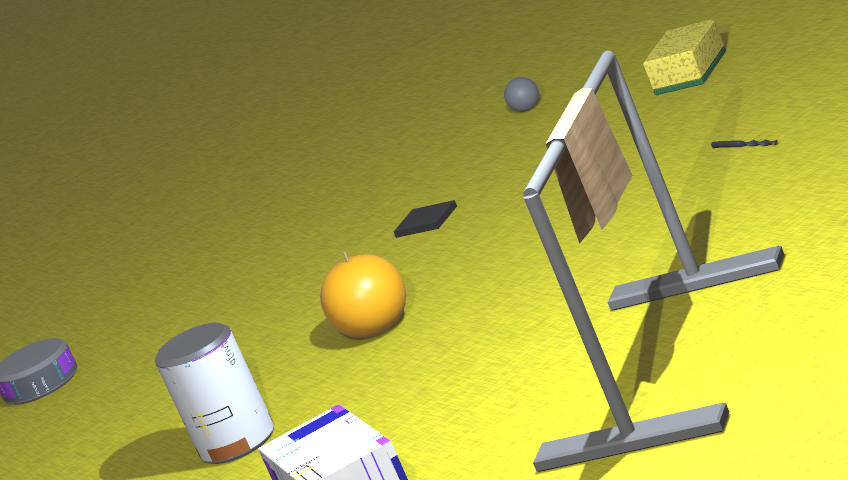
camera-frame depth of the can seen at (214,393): 234 cm
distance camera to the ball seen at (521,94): 295 cm
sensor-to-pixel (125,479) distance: 243 cm
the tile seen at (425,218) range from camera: 275 cm
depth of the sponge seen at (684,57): 281 cm
